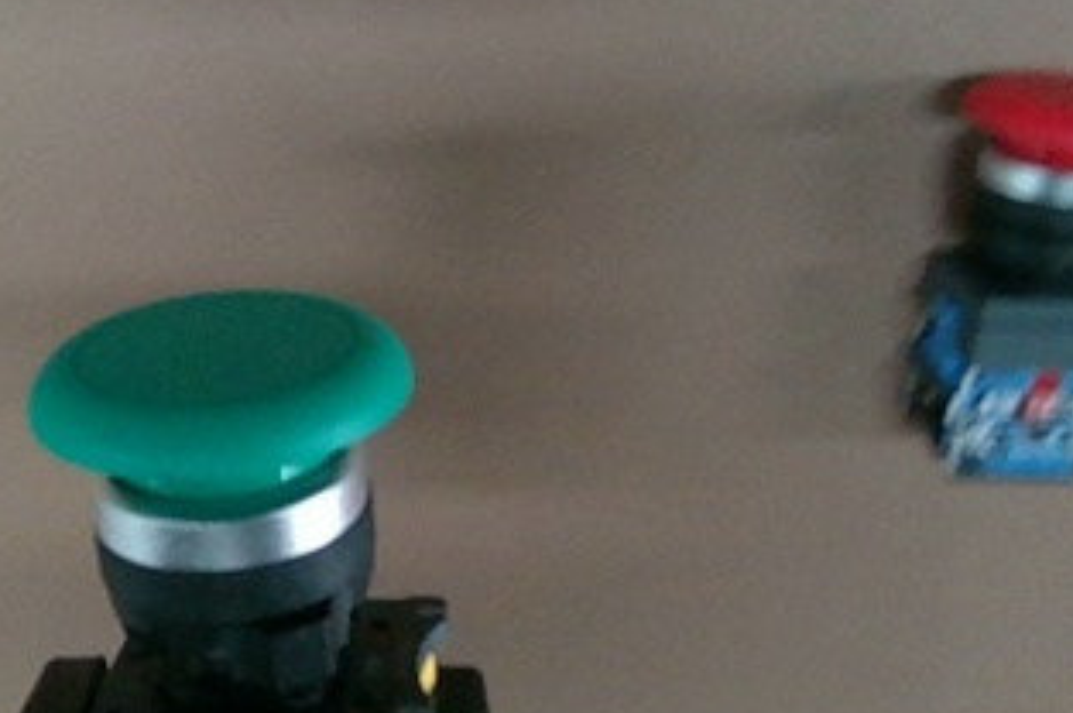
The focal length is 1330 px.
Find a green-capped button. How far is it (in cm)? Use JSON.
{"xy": [217, 395], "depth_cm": 13.1}
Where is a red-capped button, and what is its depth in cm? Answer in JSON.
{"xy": [1071, 121], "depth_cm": 24.4}
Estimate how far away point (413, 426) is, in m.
0.31
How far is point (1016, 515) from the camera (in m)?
0.30
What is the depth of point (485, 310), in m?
0.29
